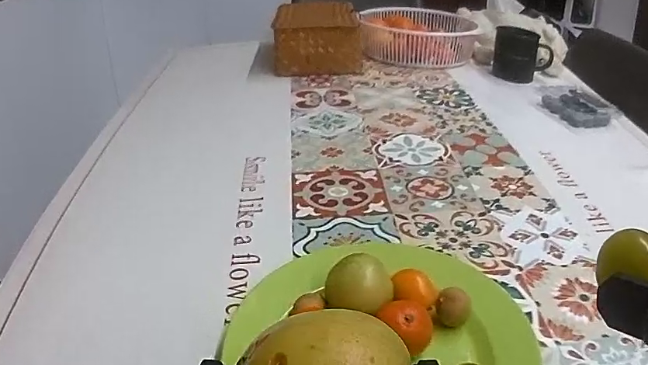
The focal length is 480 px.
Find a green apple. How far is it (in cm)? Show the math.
Location: (359, 280)
Opposite edges: (327, 277), (392, 287)
Span in the image = sqrt((392 - 327)^2 + (287 - 277)^2) = 66 px
Real span: about 4.7 cm
Distance from the camera = focal length * real span / span in the image = 480 * 4.7 / 66 = 34.2 cm
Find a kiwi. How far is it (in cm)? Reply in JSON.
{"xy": [454, 305], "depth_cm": 33.6}
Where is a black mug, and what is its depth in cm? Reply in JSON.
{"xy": [518, 53], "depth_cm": 77.6}
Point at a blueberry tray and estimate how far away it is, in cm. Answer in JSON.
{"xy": [576, 107], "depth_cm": 66.4}
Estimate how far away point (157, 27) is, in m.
1.703
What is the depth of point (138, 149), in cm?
61.6
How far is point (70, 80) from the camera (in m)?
1.391
